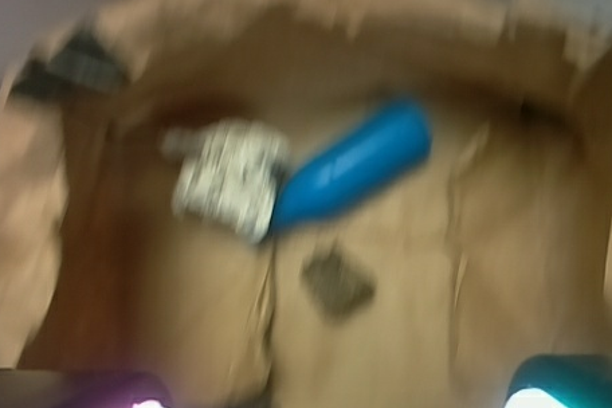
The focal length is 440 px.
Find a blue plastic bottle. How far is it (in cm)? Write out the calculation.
Position in the image: (391, 142)
Edge pixels: (331, 147), (364, 197)
Span in the image = √((364 - 331)² + (197 - 147)²) = 60 px
True span ≈ 3.2 cm
Distance = focal length × true span / span in the image = 440 × 3.2 / 60 = 23.5 cm
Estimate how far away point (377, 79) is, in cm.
24.6
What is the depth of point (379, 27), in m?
0.18
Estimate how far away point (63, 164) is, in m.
0.15
